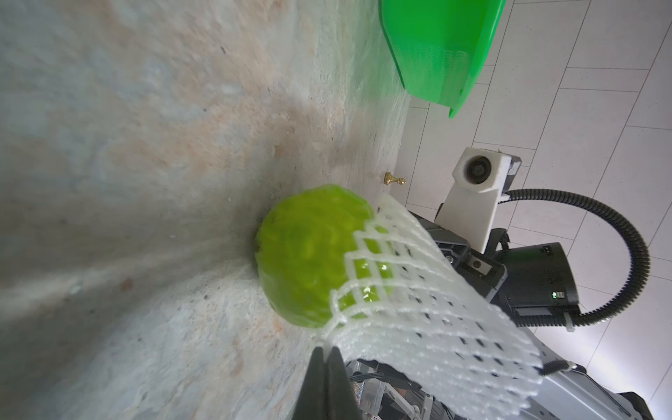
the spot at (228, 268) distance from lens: 10.7 cm.
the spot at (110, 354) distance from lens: 6.8 cm.
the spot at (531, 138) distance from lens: 52.5 cm.
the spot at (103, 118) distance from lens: 5.5 cm.
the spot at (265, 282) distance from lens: 11.5 cm.
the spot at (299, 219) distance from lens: 11.2 cm.
